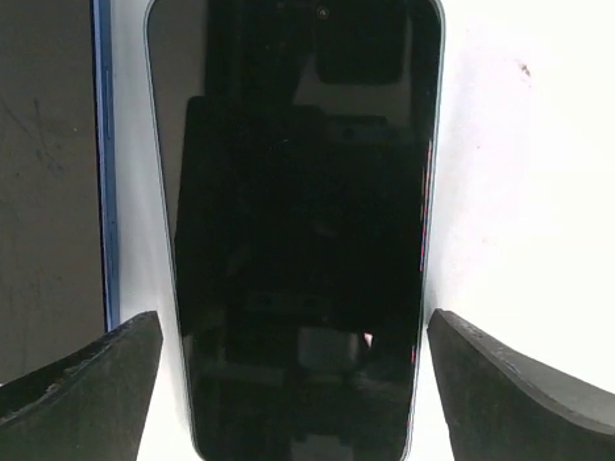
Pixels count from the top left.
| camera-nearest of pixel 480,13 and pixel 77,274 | Pixel 480,13 |
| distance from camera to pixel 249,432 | 16.0 cm |
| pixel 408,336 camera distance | 14.7 cm |
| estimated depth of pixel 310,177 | 13.4 cm |
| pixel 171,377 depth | 16.1 cm |
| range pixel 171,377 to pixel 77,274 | 4.4 cm |
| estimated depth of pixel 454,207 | 14.0 cm |
